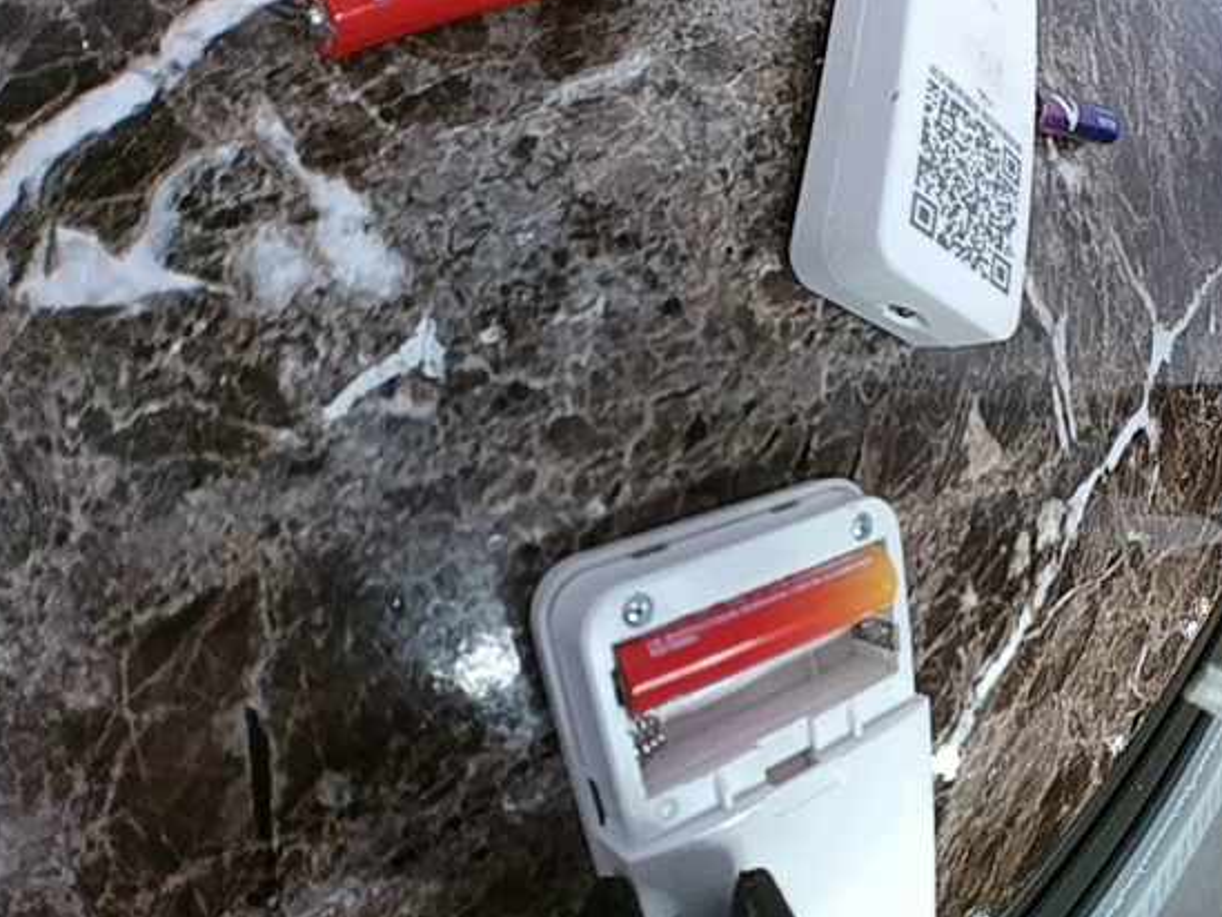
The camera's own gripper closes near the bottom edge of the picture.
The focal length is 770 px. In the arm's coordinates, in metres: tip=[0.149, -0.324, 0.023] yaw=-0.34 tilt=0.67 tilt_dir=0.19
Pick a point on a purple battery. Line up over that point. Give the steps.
Purple battery: pixel (1073, 119)
Spot straight below the gripper: (684, 904)
Error right in the image ≈ 0.111 m
Error up in the image ≈ 0.131 m
Image right, in the arm's axes = (cos(yaw), sin(yaw)) = (cos(-0.34), sin(-0.34)) = (0.943, -0.333)
Image up, in the arm's axes = (-sin(yaw), cos(yaw)) = (0.333, 0.943)
Move = error right · image right + error up · image up = 0.111 · (0.943, -0.333) + 0.131 · (0.333, 0.943) = (0.148, 0.087) m
Goal = tip + move = (0.149, -0.324) + (0.148, 0.087) = (0.297, -0.237) m
Distance to move = √(0.148² + 0.087²) = 0.172 m
Already lined up (within 0.02 m)? 0.172 ≥ 0.02, so no
